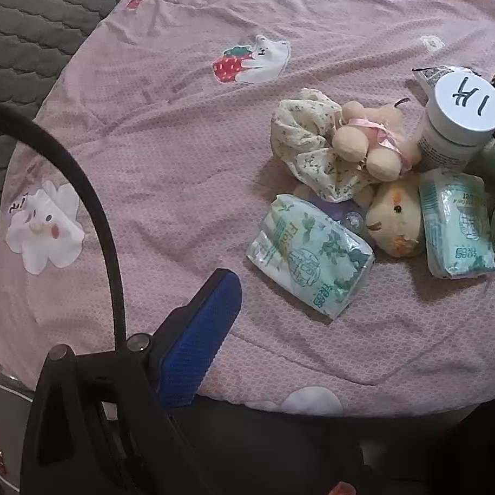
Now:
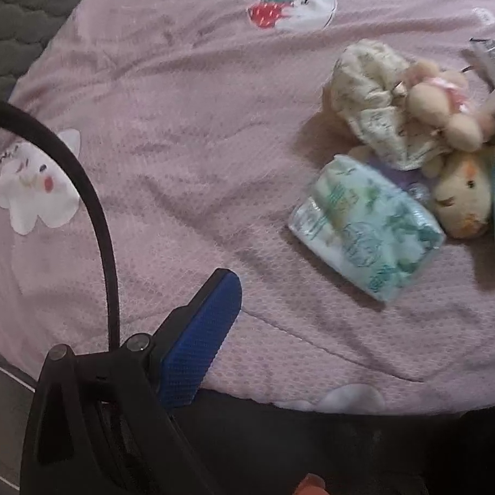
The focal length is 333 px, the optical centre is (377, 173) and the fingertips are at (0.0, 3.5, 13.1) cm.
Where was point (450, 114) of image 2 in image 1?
[368, 151]
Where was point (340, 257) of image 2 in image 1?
[289, 279]
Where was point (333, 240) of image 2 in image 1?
[282, 265]
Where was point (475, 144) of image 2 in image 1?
[392, 175]
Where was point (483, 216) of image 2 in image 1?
[414, 236]
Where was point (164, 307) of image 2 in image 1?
[154, 325]
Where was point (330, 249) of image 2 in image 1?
[281, 273]
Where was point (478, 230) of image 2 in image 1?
[413, 248]
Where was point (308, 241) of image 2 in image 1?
[263, 267]
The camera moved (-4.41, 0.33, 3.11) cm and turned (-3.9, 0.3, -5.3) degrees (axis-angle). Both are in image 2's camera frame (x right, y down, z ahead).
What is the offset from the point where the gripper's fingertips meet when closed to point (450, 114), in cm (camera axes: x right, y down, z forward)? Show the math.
Same point in image 1: (368, 151)
Lens distortion: small
Corrected for the turn = (368, 151) rotated by (3.9, -0.3, 5.3) degrees = (369, 127)
Shift in x = 369 - 450 = -81 px
Pixels from centre = 369 - 377 = -8 px
Depth = (focal length · move right - pixels from centre · move ahead) / shift = (333 · (-4.41) - (-8) · 3.11) / (-81) = (-1468.53 - (-24.88)) / (-81) = -1443.65 / (-81) = 17.8 cm
Right of the camera = (x - centre x) · depth / focal length = (450 - 377) · 17.8 / 333 = 3.9 cm
Down from the camera = (y - centre y) · depth / focal length = (114 - 173) · 17.8 / 333 = -3.2 cm
Offset = (right, down, depth) - fingertips = (3.9, -3.2, 17.8) - (0.0, 3.5, 13.1) = (3.9, -6.7, 4.7) cm
Between the fingers? no
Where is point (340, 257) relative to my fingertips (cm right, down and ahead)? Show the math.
Same point in image 1: (289, 279)
Lens distortion: too large to triangulate
Estimated depth ≈ 17.8 cm
Right of the camera ≈ -2.1 cm
Down from the camera ≈ 4.7 cm
Offset = (right, down, depth) - fingertips = (-2.1, 4.7, 17.8) - (0.0, 3.5, 13.1) = (-2.1, 1.2, 4.7) cm
Between the fingers? no
